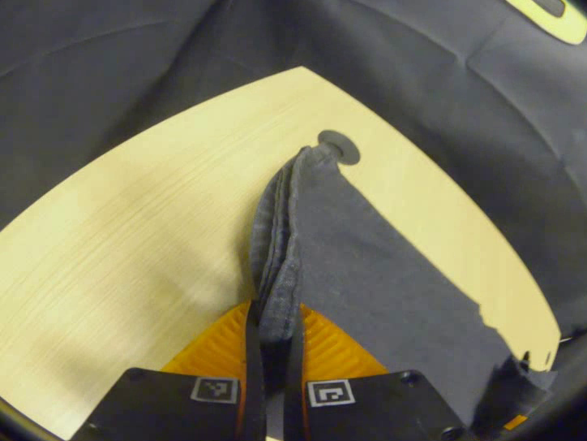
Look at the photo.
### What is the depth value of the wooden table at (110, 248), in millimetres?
176 mm.

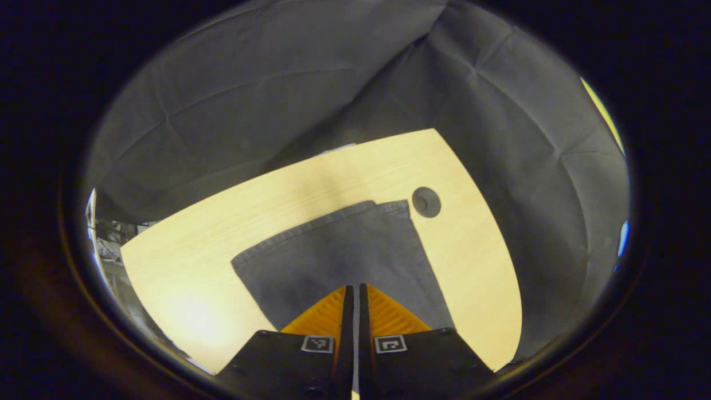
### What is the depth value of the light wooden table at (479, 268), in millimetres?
266 mm.

